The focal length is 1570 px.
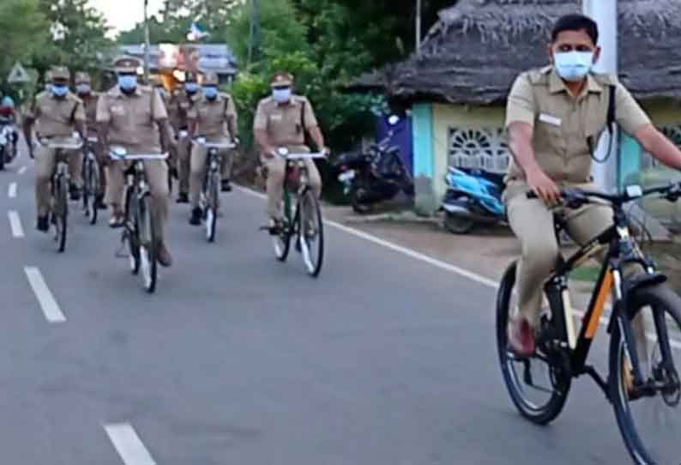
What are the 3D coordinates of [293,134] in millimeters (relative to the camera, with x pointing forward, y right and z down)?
(15406, -458, -962)

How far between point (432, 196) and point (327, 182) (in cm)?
481

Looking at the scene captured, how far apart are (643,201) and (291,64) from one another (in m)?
10.5

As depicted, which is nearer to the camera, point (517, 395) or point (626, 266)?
point (626, 266)

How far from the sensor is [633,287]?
681cm

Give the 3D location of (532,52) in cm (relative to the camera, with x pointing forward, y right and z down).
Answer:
(2059, 251, -235)

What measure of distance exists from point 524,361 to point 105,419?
224cm

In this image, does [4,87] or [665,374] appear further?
[4,87]

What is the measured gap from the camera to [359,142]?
26.9 meters

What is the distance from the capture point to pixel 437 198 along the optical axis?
21.5 m

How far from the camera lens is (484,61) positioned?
2067cm

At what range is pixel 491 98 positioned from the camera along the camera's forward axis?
20.2m

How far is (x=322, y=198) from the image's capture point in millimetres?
25531

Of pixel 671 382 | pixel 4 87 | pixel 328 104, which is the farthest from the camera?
pixel 4 87

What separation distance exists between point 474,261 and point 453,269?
3.00ft

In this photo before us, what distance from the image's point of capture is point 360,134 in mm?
26766

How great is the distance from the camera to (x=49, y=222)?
1777 cm

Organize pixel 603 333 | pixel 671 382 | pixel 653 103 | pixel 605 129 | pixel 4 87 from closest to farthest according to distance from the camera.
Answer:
pixel 671 382, pixel 605 129, pixel 603 333, pixel 653 103, pixel 4 87

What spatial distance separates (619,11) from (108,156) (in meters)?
8.52

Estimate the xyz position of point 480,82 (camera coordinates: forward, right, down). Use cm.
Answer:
(2039, 182, -194)

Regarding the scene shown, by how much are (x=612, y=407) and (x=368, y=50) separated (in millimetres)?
20189

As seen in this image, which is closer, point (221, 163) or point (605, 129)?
point (605, 129)

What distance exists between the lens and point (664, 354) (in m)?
6.64
